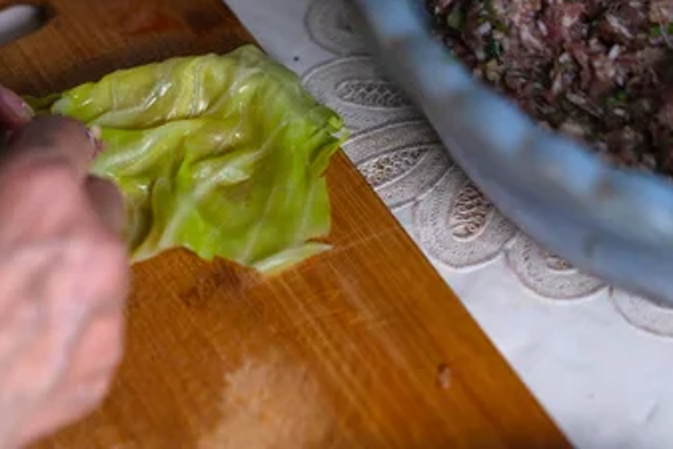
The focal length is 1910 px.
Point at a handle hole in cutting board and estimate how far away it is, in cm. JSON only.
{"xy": [0, 28], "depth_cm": 79.9}
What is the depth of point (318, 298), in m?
0.686
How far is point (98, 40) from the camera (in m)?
0.769
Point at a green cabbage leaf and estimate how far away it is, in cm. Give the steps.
Position in the image: (214, 154)
Endpoints: (34, 102), (326, 206)
Apparent span = √((326 - 34)² + (206 - 102)²) = 310 px
Actual span ≈ 11.6 cm
Depth = focal length × actual span / apparent span = 1910 × 11.6 / 310 = 71.5 cm
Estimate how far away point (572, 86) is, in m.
0.690
